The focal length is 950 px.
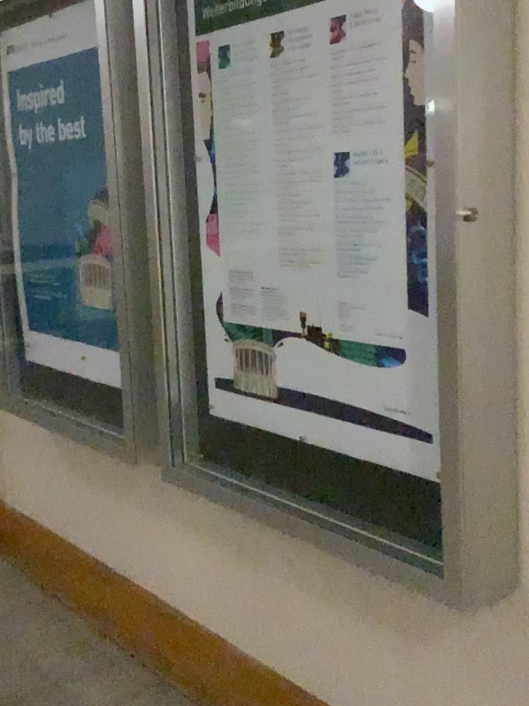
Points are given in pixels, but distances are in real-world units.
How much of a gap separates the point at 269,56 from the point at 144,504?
156cm

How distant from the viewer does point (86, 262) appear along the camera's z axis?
286 centimetres

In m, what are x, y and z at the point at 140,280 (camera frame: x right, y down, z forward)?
(-0.35, -0.20, 2.65)

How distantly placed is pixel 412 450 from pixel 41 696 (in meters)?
1.62

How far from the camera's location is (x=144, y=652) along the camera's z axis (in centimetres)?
313

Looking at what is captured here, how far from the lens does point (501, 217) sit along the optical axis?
5.80 ft

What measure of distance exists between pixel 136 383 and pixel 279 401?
56 cm

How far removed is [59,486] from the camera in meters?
3.61

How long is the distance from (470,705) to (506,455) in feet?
1.88

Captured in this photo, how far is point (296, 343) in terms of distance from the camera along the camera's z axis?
2.25 metres

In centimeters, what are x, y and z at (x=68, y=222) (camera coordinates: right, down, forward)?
(-65, -43, 312)

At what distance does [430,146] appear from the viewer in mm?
1694

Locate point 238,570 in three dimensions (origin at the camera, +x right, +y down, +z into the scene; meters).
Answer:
(-0.07, 0.61, 2.71)

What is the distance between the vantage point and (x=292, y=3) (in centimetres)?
208

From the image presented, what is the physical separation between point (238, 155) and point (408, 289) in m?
0.63

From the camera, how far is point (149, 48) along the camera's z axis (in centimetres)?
251

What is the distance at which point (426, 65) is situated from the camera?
1.71 metres
